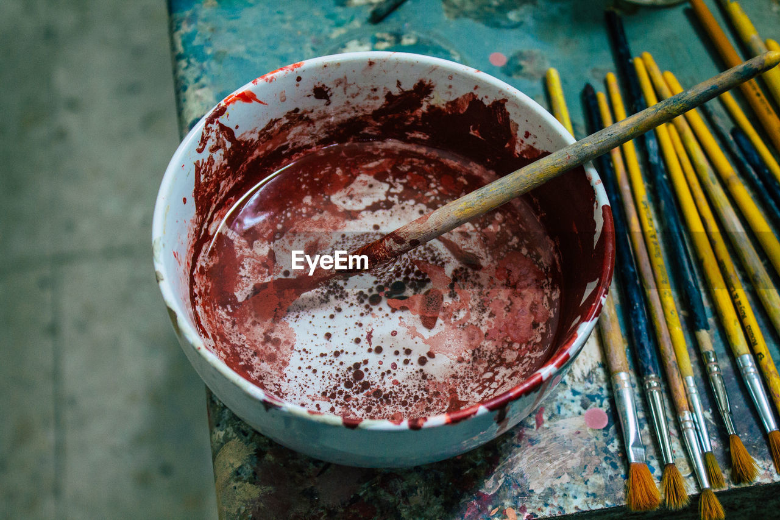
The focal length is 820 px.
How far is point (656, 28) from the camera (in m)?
0.417
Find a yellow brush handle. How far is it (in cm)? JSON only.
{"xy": [651, 291], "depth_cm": 33.6}
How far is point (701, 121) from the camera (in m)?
0.377
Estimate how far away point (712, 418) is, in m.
0.319
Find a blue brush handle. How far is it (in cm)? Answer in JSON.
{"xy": [660, 182], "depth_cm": 36.4}
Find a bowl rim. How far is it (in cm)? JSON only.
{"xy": [386, 425], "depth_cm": 24.7}
